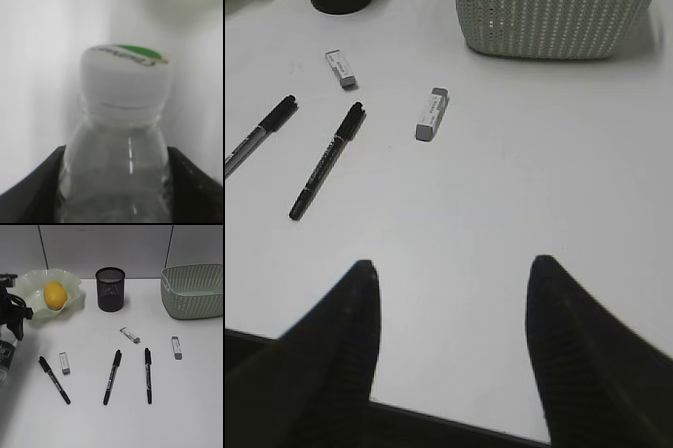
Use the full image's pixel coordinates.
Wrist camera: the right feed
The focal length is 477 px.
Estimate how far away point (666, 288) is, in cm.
36.6
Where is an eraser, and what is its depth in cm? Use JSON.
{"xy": [431, 113], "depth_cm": 46.1}
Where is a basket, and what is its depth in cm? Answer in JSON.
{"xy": [556, 21], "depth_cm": 47.5}
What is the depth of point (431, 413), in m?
0.315
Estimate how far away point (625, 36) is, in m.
0.496
